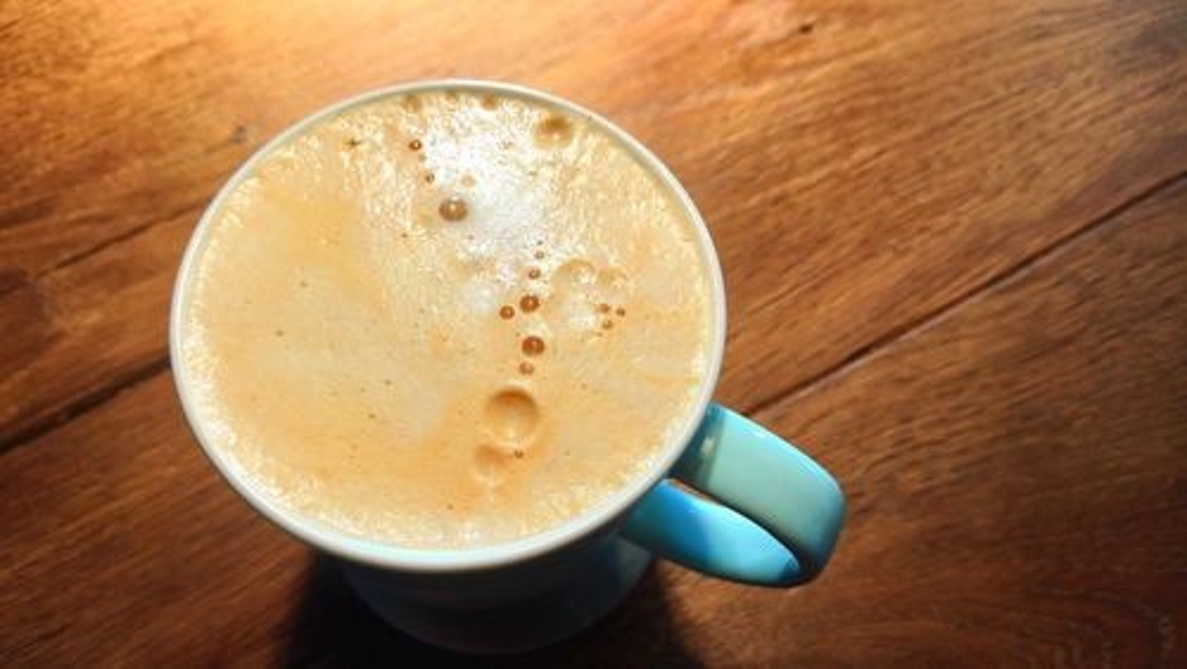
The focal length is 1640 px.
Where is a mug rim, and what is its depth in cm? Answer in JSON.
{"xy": [449, 553], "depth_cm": 25.0}
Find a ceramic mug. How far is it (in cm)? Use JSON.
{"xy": [601, 542], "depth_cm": 27.8}
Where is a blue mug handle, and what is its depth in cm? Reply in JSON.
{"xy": [748, 508], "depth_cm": 26.1}
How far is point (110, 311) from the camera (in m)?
0.333
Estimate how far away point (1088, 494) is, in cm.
32.6
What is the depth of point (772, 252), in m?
0.349
